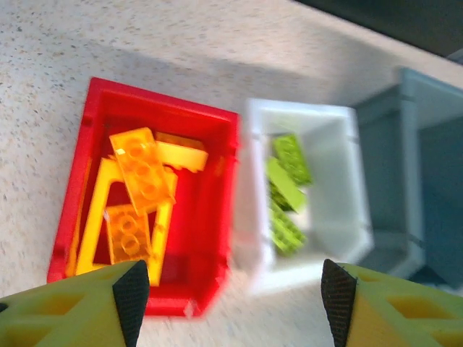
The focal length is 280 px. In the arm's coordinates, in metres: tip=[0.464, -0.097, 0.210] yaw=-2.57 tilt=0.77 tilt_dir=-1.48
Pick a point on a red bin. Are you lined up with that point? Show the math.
Red bin: at (72, 202)
Spot straight below the gripper: (158, 246)
Gap right in the picture ≈ -0.064 m
Gap up in the picture ≈ 0.032 m
Picture right, in the arm's axes = (cos(yaw), sin(yaw)) = (cos(-2.57), sin(-2.57)) = (-0.841, -0.541)
Picture up, in the arm's axes = (-sin(yaw), cos(yaw)) = (0.541, -0.841)
Move = gap right · picture right + gap up · picture up = -0.064 · (-0.841, -0.541) + 0.032 · (0.541, -0.841) = (0.071, 0.008) m
Target = tip + move = (0.464, -0.097) + (0.071, 0.008) = (0.535, -0.089) m
Distance to move = √(0.071² + 0.008²) = 0.071 m
Lined up (within 0.02 m)? 0.071 ≥ 0.02, so no
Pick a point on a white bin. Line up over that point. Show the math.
White bin: at (249, 217)
Spot straight below the gripper: (158, 246)
Gap right in the picture ≈ 0.074 m
Gap up in the picture ≈ 0.026 m
Picture right, in the arm's axes = (cos(yaw), sin(yaw)) = (cos(-2.57), sin(-2.57)) = (-0.841, -0.541)
Picture up, in the arm's axes = (-sin(yaw), cos(yaw)) = (0.541, -0.841)
Move = gap right · picture right + gap up · picture up = 0.074 · (-0.841, -0.541) + 0.026 · (0.541, -0.841) = (-0.048, -0.062) m
Target = tip + move = (0.464, -0.097) + (-0.048, -0.062) = (0.416, -0.159) m
Distance to move = √((-0.048)² + (-0.062)²) = 0.078 m
Lined up before the move (within 0.02 m)? 0.078 ≥ 0.02, so no
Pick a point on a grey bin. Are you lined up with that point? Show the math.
Grey bin: at (391, 144)
Spot straight below the gripper: (158, 246)
Gap right in the picture ≈ 0.213 m
Gap up in the picture ≈ 0.100 m
Picture right, in the arm's axes = (cos(yaw), sin(yaw)) = (cos(-2.57), sin(-2.57)) = (-0.841, -0.541)
Picture up, in the arm's axes = (-sin(yaw), cos(yaw)) = (0.541, -0.841)
Move = gap right · picture right + gap up · picture up = 0.213 · (-0.841, -0.541) + 0.100 · (0.541, -0.841) = (-0.125, -0.199) m
Target = tip + move = (0.464, -0.097) + (-0.125, -0.199) = (0.339, -0.296) m
Distance to move = √((-0.125)² + (-0.199)²) = 0.235 m
Lined up (within 0.02 m)? 0.235 ≥ 0.02, so no
